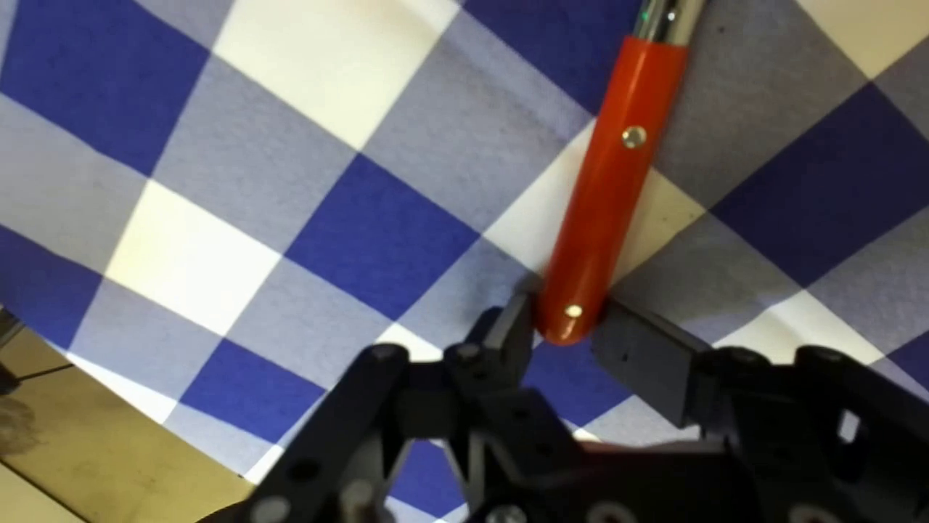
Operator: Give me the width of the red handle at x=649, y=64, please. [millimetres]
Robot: 16 mm
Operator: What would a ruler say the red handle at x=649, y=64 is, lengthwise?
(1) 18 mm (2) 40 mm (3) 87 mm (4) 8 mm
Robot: 3
